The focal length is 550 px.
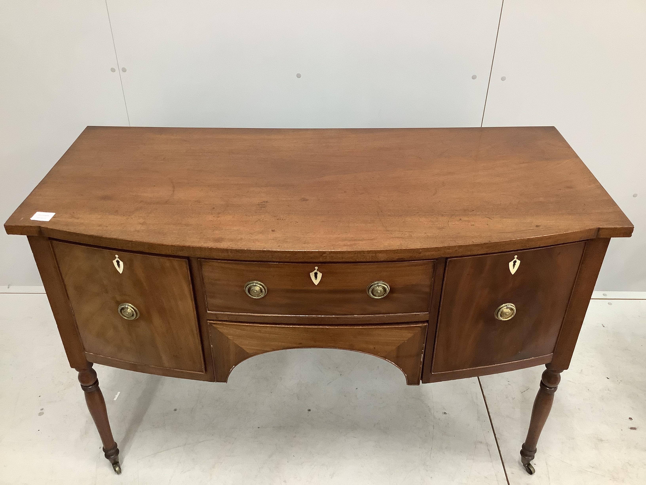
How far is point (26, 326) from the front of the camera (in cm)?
186

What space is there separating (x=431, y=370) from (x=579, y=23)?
1012 millimetres

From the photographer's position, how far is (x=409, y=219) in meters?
1.06

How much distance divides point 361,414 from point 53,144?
1.24 m

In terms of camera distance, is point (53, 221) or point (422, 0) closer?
point (53, 221)

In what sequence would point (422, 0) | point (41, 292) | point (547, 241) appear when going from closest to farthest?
point (547, 241) → point (422, 0) → point (41, 292)

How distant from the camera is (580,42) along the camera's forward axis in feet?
4.95

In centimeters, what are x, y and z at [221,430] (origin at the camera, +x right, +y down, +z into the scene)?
(-29, 52, 155)

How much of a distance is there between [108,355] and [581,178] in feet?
3.64

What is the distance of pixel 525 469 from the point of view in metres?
1.45

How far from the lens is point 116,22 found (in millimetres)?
1485

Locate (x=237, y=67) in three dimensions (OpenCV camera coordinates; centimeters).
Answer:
(-24, -49, 154)

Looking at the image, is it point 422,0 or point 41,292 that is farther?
point 41,292

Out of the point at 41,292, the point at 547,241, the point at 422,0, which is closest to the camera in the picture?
the point at 547,241

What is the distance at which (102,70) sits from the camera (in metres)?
1.56

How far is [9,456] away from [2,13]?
1.18 meters

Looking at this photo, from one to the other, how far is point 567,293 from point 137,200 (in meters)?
0.90

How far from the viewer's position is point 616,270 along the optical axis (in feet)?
6.37

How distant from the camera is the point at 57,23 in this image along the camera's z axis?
1495mm

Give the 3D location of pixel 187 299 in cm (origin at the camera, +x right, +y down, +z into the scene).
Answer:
(-27, 11, 110)

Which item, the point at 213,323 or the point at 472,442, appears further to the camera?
the point at 472,442

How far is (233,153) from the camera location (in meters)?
1.30

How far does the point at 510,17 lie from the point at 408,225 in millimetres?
777
